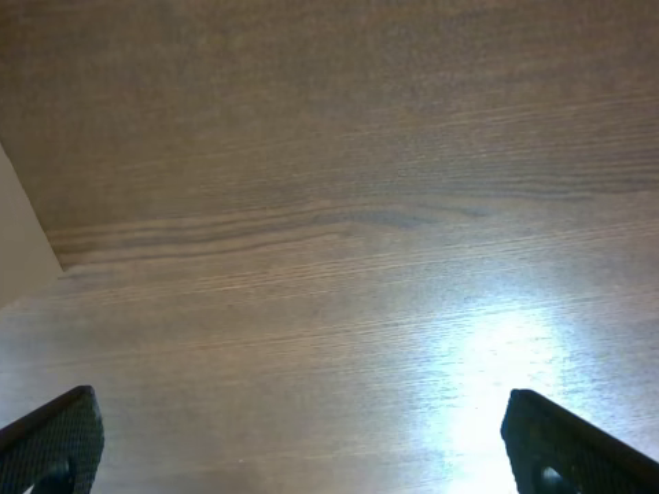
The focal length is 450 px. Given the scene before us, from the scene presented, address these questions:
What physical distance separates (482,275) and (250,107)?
0.203m

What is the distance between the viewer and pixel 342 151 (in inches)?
11.94

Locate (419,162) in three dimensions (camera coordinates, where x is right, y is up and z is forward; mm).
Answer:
(61, 58, 308)

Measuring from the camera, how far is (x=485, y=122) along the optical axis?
0.305 metres

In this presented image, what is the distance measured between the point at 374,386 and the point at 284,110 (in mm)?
216

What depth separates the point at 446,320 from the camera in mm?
338

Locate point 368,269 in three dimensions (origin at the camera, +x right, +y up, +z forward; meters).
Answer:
(0.028, -0.016, 0.325)

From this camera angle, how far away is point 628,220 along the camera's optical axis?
1.074 feet

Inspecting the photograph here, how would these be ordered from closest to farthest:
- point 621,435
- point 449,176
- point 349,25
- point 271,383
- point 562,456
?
1. point 562,456
2. point 349,25
3. point 449,176
4. point 271,383
5. point 621,435

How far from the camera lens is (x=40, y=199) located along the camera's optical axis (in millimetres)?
298

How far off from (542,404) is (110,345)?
320mm

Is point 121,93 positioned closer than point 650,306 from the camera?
Yes

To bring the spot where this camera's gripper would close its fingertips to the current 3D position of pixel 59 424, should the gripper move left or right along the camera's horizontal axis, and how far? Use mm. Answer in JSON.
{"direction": "left", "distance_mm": 43}

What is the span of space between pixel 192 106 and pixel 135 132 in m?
0.043

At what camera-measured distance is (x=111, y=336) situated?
325 mm

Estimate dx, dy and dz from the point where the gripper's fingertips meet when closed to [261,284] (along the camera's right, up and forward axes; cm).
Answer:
(-4.4, 0.7, 22.8)

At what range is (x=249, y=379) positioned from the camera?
340 mm

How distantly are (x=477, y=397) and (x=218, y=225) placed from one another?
0.785ft

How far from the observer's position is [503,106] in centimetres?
30.3

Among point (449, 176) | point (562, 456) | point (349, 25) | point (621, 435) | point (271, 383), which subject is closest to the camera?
point (562, 456)

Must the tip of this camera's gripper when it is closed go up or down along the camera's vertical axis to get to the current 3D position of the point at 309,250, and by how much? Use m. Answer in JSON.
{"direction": "up", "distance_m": 0.032}

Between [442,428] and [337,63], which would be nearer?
[337,63]

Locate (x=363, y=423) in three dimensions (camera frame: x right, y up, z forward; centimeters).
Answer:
(2.6, -14.0, 35.5)

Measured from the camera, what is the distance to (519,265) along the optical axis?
33.1cm

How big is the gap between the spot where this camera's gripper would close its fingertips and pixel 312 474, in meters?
0.310

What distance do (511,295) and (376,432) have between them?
15.0 centimetres
